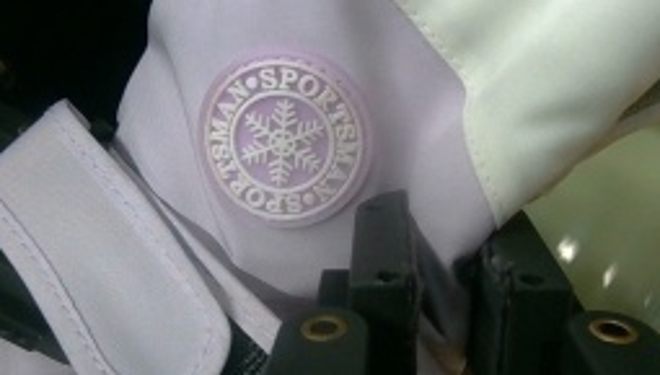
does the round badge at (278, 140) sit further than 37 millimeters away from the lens yes
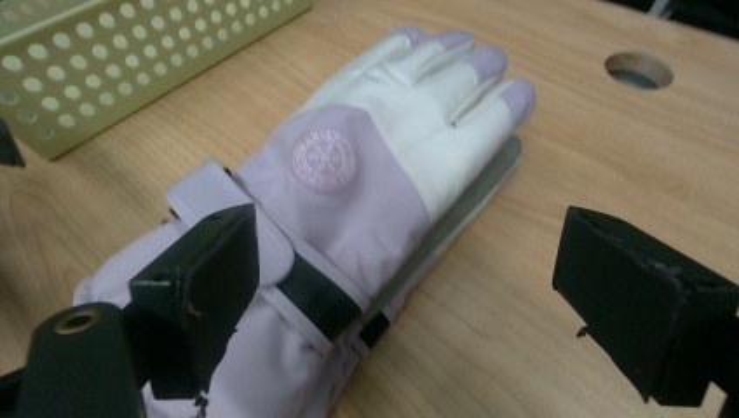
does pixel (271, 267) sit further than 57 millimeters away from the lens yes
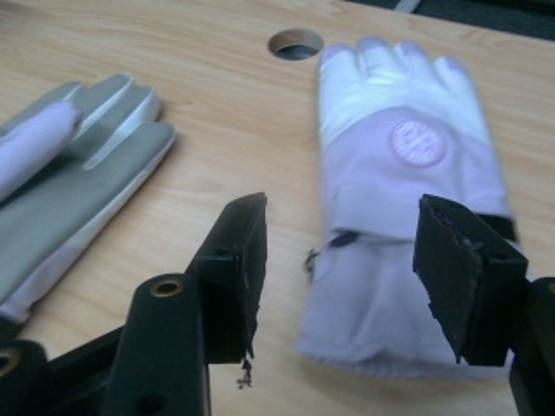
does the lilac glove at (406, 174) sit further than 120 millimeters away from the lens yes
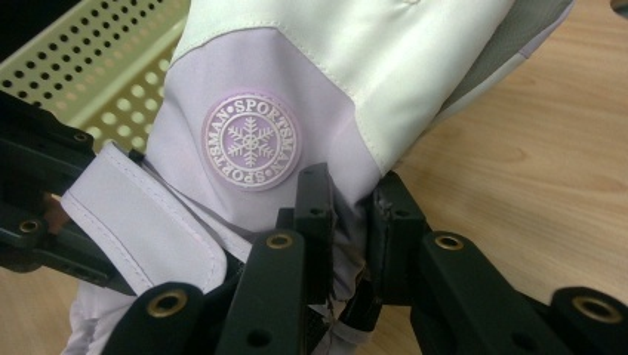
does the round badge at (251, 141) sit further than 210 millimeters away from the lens no
